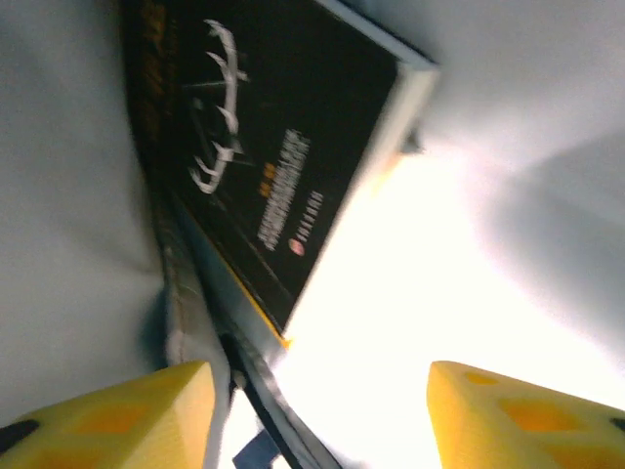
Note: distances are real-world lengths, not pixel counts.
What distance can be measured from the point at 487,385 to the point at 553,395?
0.011 meters

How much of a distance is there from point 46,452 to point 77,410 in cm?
1.0

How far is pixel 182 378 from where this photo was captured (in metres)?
0.080

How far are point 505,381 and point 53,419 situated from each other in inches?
3.31

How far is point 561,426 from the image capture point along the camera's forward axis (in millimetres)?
66

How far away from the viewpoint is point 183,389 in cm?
7.5

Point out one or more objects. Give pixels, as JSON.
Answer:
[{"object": "black book", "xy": [273, 147]}]

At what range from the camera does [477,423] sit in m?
0.067

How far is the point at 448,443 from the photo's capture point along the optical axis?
0.080 metres

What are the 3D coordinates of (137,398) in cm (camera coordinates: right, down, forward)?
(-3.3, 3.0, 7.2)

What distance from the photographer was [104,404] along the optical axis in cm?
7.1

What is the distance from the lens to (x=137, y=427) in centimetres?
6.2

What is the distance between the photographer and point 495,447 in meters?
0.060

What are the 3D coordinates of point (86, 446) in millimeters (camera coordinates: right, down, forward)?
(-35, 32, 57)
